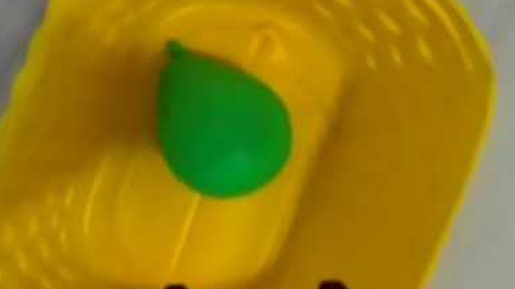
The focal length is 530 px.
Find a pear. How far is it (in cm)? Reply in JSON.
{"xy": [222, 115], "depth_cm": 23.9}
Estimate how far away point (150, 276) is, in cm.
30.4
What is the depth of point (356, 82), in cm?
29.3
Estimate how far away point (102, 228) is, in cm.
29.0
